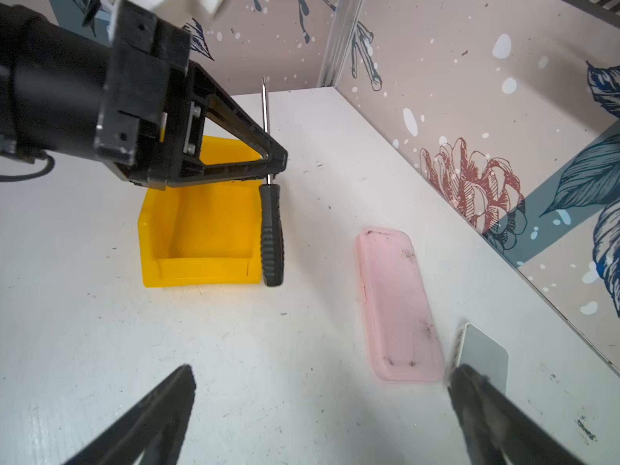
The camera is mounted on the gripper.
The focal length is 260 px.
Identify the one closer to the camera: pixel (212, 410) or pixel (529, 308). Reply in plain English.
Pixel (212, 410) is nearer.
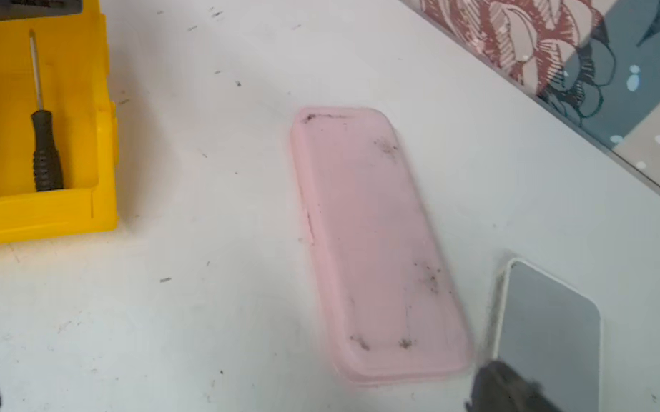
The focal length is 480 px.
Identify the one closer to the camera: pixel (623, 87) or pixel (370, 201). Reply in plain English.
Pixel (370, 201) is nearer.
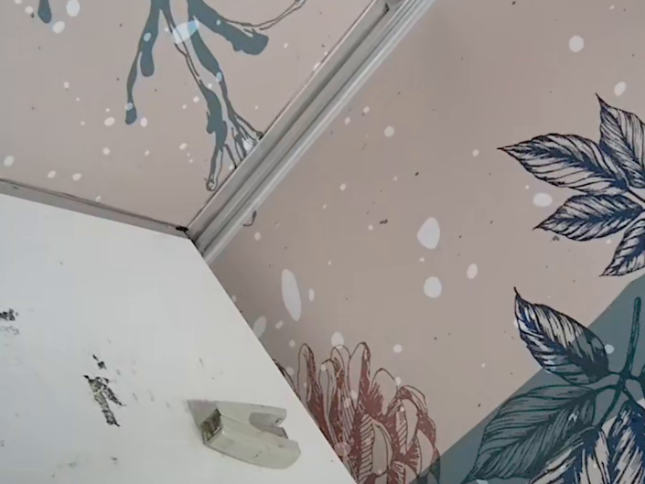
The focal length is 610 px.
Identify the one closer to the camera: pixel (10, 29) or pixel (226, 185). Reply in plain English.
Pixel (10, 29) is nearer.
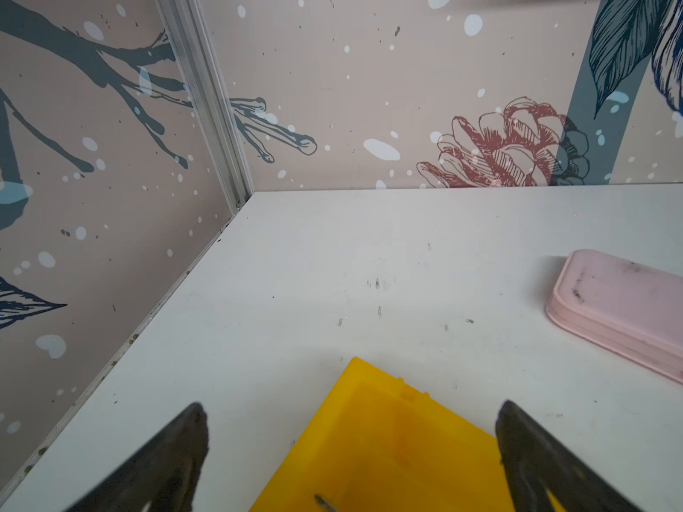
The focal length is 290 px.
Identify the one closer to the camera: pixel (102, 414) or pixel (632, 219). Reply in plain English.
Pixel (102, 414) is nearer.
